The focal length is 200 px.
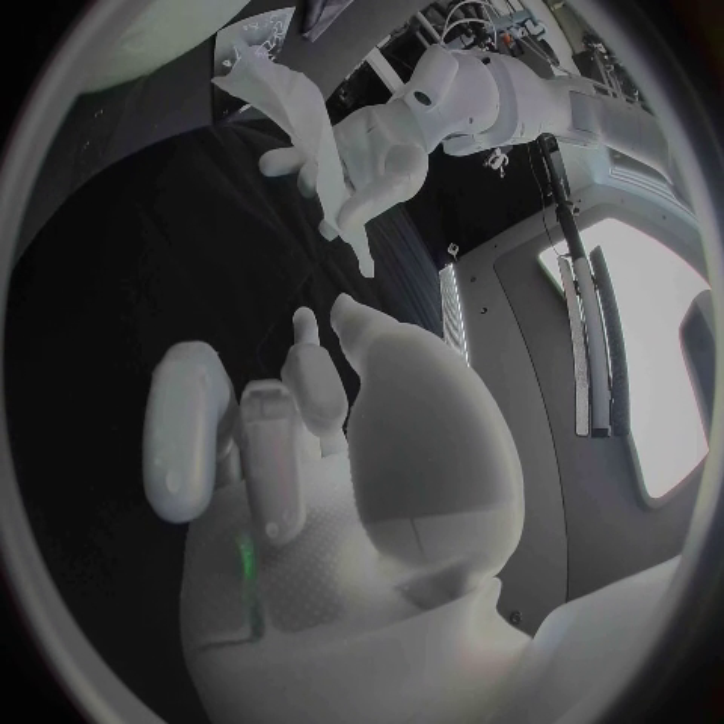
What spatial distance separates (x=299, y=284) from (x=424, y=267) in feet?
5.602

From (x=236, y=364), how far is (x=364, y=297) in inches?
27.55

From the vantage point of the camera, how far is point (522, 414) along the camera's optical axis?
1104 mm

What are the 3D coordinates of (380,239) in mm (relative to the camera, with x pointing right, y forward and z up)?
(171, 1350, 700)

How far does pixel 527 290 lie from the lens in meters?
1.461

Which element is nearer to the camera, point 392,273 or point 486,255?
point 392,273

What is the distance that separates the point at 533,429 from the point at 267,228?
169.5 centimetres

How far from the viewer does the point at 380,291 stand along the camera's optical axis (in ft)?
3.857

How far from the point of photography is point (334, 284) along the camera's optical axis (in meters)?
0.874

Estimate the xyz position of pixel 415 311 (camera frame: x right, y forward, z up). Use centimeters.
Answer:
(45.5, 152.4, 31.0)

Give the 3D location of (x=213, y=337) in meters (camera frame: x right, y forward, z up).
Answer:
(-0.378, 0.456, 0.051)

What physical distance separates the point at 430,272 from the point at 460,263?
1.908 feet

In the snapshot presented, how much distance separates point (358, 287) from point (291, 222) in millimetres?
418

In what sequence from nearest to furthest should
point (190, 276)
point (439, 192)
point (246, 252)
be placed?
point (190, 276), point (246, 252), point (439, 192)

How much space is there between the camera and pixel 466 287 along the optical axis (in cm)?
205.3

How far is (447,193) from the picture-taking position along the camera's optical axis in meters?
1.908

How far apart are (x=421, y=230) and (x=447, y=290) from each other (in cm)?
67.8

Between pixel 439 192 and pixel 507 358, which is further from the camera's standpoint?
pixel 439 192

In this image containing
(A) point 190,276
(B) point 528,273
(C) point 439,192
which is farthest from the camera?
(C) point 439,192

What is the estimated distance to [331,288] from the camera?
85.6 centimetres

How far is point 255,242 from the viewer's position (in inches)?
23.49

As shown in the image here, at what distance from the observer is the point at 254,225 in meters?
0.599
